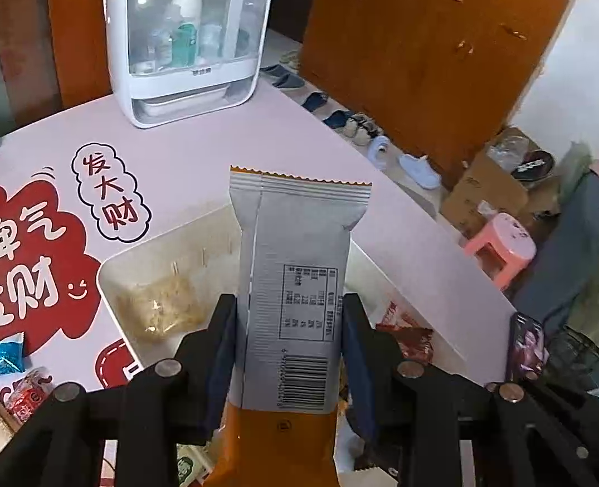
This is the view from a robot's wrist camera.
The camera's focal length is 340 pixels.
measured depth of the spot at pixel <4, 161> = 40.6 cm
distance camera to the spot at pixel <353, 88> = 196.2 cm
range to the spot at pixel <325, 79> = 208.4 cm
deeper object, the spot at pixel <272, 393> vs the spot at pixel <528, 155> = the spot at pixel <528, 155>
estimated 3D distance, the spot at pixel <218, 160> to the spot at pixel <528, 155> = 172.9 cm
the spot at pixel <218, 160> distance to camera = 51.3 cm
the spot at pixel <471, 294> camera range = 47.0 cm
